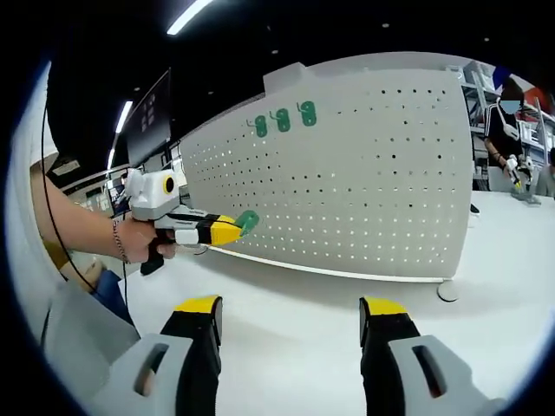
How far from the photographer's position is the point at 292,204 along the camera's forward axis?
35.8 centimetres

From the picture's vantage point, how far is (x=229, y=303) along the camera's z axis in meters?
0.320

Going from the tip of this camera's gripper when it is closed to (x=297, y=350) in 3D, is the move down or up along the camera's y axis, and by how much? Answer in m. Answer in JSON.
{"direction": "down", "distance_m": 0.139}

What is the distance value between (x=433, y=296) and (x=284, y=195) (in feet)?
1.144

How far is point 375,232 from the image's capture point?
0.956ft

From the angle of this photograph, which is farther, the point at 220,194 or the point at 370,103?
the point at 220,194

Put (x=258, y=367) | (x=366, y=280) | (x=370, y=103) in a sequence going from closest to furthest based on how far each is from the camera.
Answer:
(x=258, y=367), (x=370, y=103), (x=366, y=280)

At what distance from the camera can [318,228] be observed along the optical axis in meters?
0.346

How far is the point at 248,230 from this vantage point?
249 mm

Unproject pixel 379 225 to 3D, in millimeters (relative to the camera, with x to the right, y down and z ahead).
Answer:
(156, 21, 284)

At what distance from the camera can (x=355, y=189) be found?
287 mm

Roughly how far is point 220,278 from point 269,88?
3.132m

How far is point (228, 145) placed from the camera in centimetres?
38.9

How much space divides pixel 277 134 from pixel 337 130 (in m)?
0.114

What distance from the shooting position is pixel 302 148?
308mm

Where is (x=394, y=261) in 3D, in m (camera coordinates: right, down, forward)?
(0.195, 0.088, 0.288)

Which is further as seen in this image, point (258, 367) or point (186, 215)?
point (186, 215)

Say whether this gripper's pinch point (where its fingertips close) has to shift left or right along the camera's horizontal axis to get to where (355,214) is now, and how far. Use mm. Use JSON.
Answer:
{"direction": "right", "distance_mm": 104}

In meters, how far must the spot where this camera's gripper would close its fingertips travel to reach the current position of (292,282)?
0.257

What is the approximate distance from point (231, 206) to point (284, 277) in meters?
0.221

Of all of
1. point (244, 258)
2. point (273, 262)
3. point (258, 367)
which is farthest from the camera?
point (244, 258)

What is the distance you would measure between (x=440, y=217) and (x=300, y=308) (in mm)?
285

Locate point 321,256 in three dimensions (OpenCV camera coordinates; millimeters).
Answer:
(69, 90, 366)

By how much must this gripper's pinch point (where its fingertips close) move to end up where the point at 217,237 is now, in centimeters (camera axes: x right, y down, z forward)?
(-10.5, -2.2, 10.2)

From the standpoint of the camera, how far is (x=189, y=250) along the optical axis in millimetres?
590

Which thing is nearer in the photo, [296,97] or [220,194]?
[296,97]

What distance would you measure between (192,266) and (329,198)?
0.437 meters
